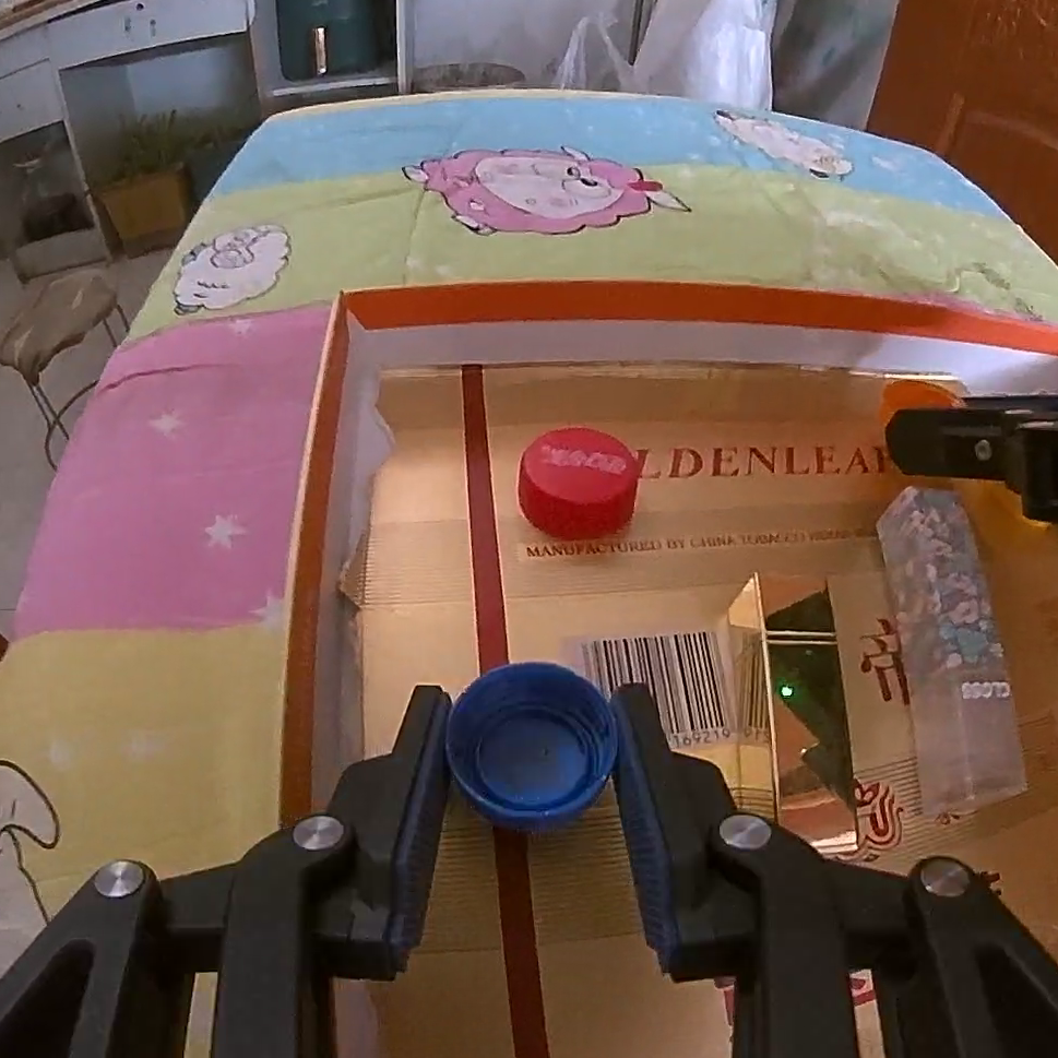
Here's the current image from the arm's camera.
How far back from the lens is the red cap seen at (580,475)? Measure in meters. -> 0.162 m
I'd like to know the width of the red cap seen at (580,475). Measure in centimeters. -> 2.9 cm
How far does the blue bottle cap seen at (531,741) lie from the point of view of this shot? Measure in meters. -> 0.117 m
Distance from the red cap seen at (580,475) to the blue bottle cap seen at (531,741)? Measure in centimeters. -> 6.9 cm
